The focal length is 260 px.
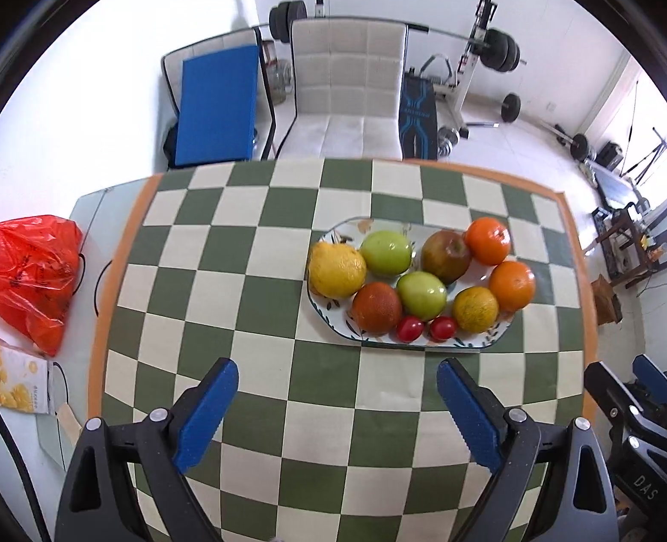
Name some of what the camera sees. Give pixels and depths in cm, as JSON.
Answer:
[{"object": "red apple", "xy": [446, 256], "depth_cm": 27.7}, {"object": "oval patterned plate", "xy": [484, 339], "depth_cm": 27.7}]

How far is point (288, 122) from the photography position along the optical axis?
0.97m

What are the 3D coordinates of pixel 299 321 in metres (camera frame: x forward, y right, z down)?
(0.315, -0.041, 0.061)

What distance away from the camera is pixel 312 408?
275 millimetres

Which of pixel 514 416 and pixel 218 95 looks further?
pixel 218 95

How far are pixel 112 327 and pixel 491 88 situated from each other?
8.705ft

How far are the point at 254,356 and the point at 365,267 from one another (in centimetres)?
17.1

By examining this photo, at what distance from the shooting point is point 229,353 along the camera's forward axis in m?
0.30

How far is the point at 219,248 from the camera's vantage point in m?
0.35

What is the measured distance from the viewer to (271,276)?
0.34m

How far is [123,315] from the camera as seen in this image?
0.32 metres

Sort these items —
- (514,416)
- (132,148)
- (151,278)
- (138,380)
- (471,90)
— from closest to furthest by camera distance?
1. (514,416)
2. (138,380)
3. (151,278)
4. (132,148)
5. (471,90)

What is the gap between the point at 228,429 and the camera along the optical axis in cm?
26.3

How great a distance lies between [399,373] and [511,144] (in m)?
2.07

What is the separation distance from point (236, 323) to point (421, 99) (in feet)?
5.45

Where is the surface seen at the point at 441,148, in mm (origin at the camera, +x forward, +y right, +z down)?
(1301, 613, -713)

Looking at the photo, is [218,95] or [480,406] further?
[218,95]

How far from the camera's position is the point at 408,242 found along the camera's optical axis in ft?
0.98
